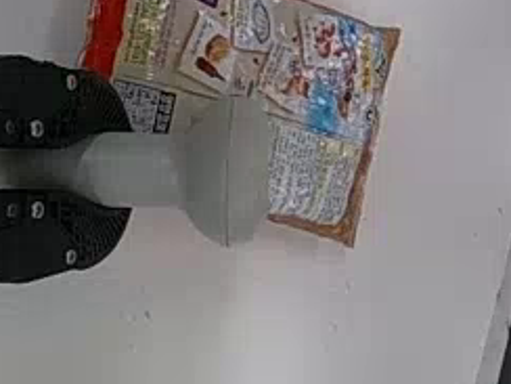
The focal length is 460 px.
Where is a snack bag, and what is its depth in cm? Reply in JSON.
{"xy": [208, 34], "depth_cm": 26.4}
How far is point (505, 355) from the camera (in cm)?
181.6
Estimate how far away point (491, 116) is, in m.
0.46
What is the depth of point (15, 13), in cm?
24.7
